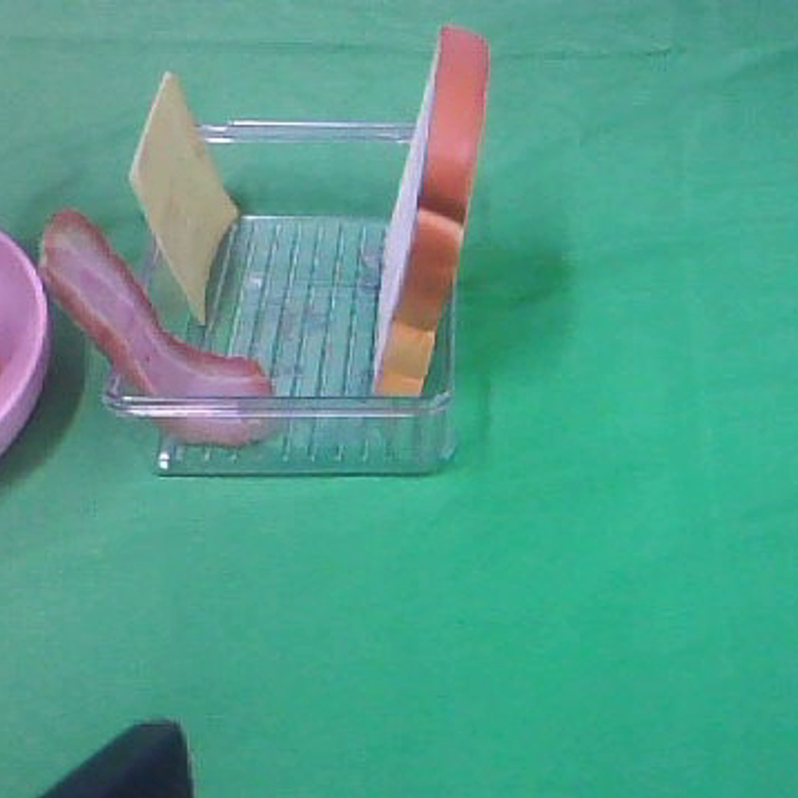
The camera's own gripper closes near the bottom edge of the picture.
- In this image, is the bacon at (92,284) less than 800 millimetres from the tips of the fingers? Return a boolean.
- true
